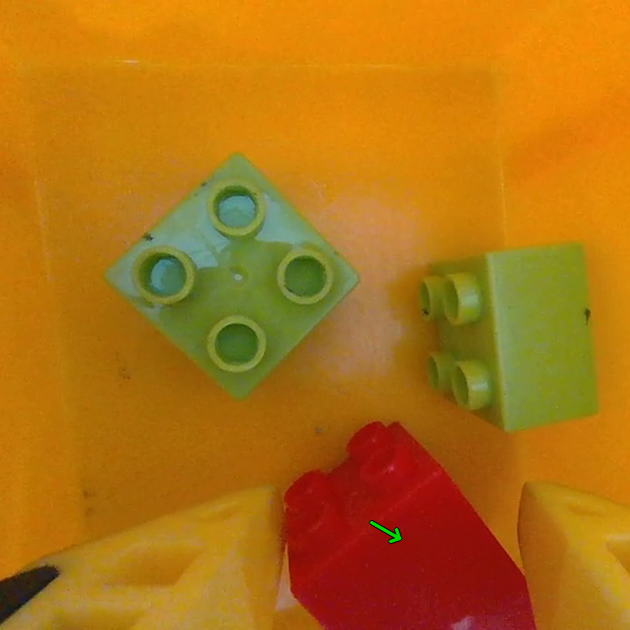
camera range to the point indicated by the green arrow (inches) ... 3.5
